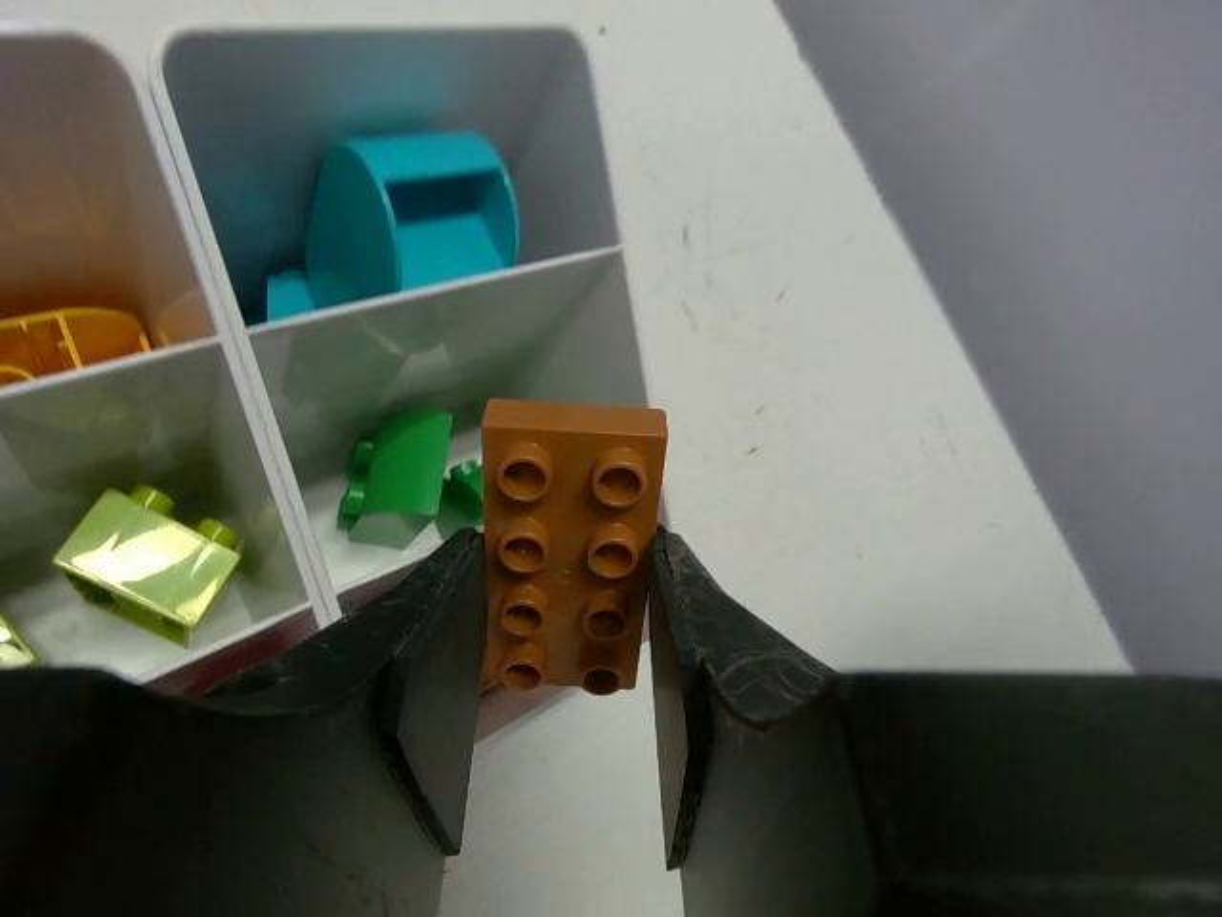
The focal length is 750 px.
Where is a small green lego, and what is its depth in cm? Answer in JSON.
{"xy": [146, 568], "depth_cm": 16.1}
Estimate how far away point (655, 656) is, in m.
0.128
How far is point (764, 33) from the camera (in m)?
0.444
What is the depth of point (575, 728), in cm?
26.7
